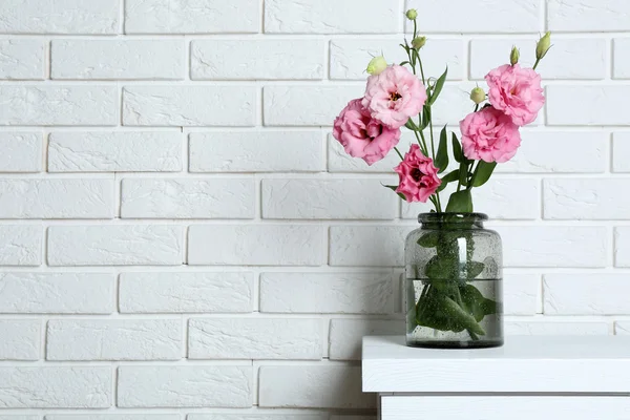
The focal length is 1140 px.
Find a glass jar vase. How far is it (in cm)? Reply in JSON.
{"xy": [454, 282], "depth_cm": 146.9}
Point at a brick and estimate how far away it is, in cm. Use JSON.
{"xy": [330, 293], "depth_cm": 168.0}
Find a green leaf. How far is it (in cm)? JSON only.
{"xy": [442, 152], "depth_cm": 152.2}
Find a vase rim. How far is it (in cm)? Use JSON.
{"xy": [452, 217], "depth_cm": 148.7}
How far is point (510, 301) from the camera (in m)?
1.677
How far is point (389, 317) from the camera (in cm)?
167.5
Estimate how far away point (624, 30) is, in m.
1.692
